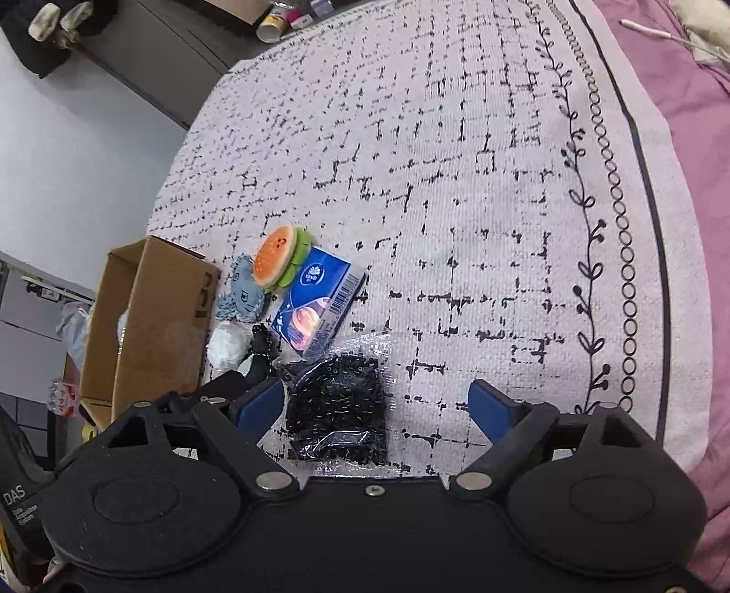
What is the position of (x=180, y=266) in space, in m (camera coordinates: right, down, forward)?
(-0.188, -0.033, 0.291)

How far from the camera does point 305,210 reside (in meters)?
0.293

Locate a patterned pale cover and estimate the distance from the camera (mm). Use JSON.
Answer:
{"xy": [478, 159], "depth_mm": 214}

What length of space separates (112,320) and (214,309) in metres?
0.168

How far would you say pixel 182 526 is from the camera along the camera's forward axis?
3.9cm

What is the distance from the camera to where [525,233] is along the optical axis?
193 millimetres

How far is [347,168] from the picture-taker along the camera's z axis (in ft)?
0.928

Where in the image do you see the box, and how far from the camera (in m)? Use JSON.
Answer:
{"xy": [160, 319], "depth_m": 0.273}

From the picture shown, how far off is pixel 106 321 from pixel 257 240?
0.240 m

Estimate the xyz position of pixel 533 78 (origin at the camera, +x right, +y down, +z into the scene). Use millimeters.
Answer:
(136, -190, 222)

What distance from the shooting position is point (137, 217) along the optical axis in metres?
1.209

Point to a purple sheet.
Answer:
[697,114]

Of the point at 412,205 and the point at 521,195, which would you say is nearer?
the point at 521,195

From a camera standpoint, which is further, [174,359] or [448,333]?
[174,359]

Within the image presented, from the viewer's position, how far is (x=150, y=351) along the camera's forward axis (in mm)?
263

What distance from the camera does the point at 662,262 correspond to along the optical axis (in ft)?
0.506

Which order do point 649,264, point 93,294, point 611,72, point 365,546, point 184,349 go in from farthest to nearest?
1. point 93,294
2. point 184,349
3. point 611,72
4. point 649,264
5. point 365,546

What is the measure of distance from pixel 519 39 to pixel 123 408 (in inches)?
20.04

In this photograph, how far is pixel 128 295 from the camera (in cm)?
36.1

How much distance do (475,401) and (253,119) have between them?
1.525ft
